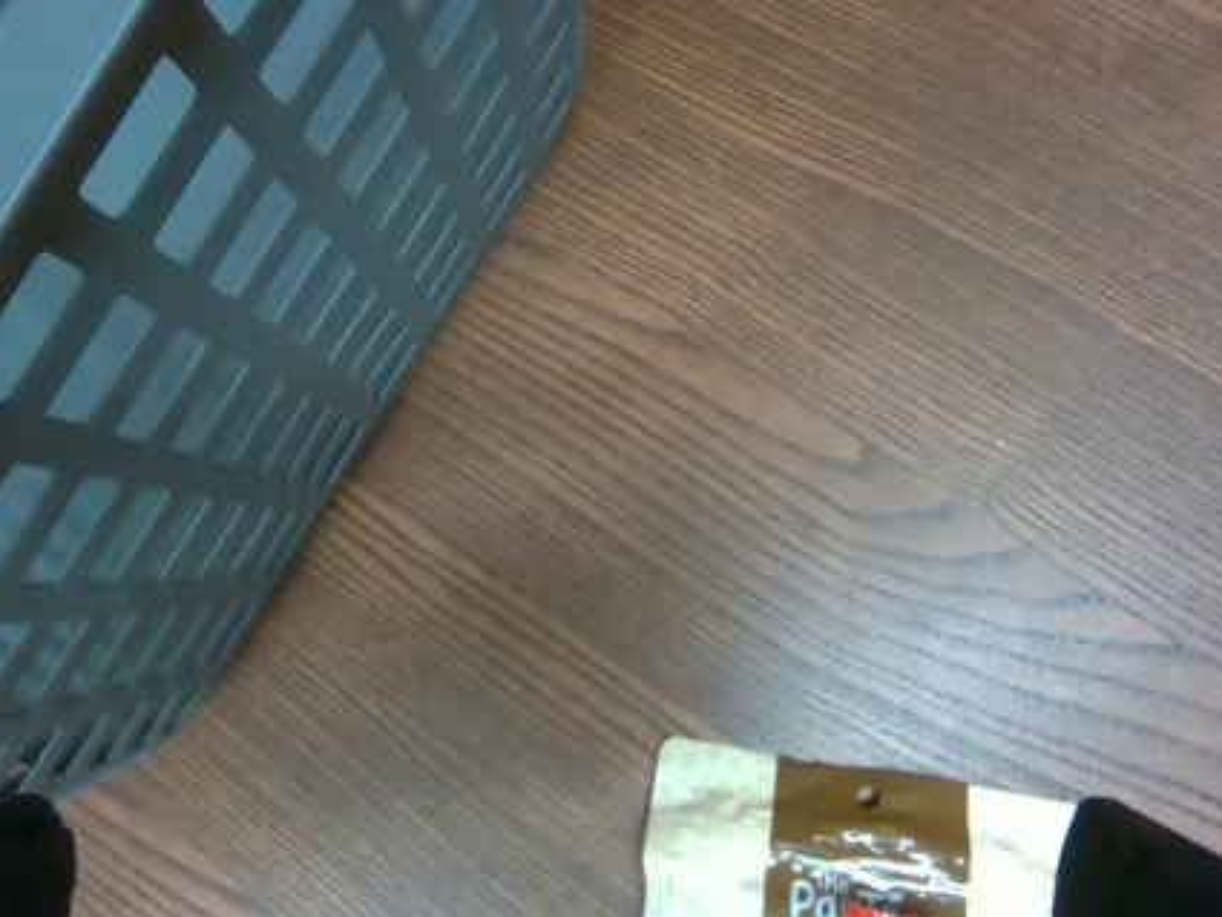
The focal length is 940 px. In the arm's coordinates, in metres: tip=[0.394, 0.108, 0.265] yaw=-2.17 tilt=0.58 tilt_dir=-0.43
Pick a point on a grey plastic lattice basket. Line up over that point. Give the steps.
Grey plastic lattice basket: pixel (61, 242)
Going straight down, the gripper lands at: (627, 683)
Offset right in the image ≈ -0.079 m
Offset up in the image ≈ 0.080 m
Image right, in the arm's axes = (cos(yaw), sin(yaw)) = (cos(-2.17), sin(-2.17)) = (-0.564, -0.826)
Image up, in the arm's axes = (-sin(yaw), cos(yaw)) = (0.826, -0.564)
Move = offset right * image right + offset up * image up = -0.079 * (-0.564, -0.826) + 0.080 * (0.826, -0.564) = (0.111, 0.020) m
New position = tip + move = (0.394, 0.108) + (0.111, 0.020) = (0.505, 0.128) m
Distance to move = sqrt(0.111^2 + 0.020^2) = 0.113 m
Lined up to begin with (within 0.02 m)? 0.113 >= 0.02, so no
